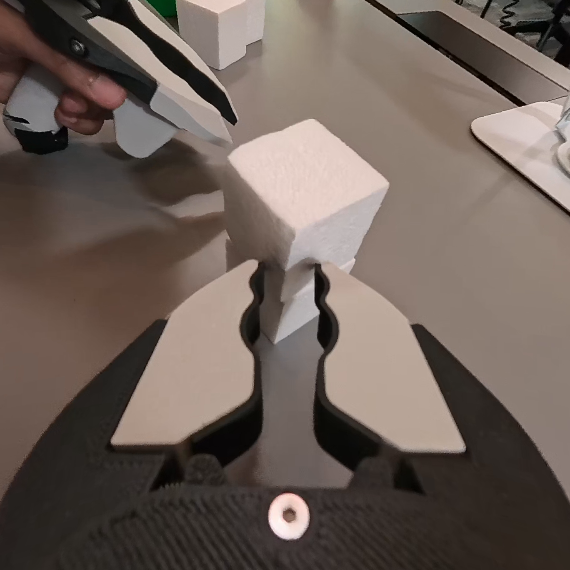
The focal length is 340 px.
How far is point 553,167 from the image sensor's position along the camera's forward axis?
0.324 metres

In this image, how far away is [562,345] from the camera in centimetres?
21.8

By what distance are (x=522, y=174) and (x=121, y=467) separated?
0.389 meters

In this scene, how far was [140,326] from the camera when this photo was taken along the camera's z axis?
7.49 inches

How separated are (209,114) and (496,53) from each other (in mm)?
492

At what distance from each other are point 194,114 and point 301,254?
0.132 m

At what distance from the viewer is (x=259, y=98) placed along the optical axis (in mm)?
331

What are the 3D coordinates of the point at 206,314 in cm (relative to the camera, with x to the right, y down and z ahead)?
(-2.3, 0.8, 9.8)

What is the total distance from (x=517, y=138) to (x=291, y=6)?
13.97 inches

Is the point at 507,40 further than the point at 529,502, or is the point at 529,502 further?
the point at 507,40

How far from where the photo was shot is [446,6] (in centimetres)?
55.5

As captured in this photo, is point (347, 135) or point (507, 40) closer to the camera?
point (347, 135)

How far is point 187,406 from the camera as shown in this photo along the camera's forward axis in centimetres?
7.2

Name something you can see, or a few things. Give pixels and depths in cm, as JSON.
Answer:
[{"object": "white foam block", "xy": [302, 187], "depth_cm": 12.3}]

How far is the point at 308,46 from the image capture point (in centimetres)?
40.8

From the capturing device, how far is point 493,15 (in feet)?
8.656

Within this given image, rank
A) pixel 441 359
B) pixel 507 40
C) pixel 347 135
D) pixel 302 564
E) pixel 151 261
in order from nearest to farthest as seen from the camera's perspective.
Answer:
pixel 302 564, pixel 441 359, pixel 151 261, pixel 347 135, pixel 507 40

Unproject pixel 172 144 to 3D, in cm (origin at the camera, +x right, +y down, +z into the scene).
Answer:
(-9.3, -11.6, 27.8)
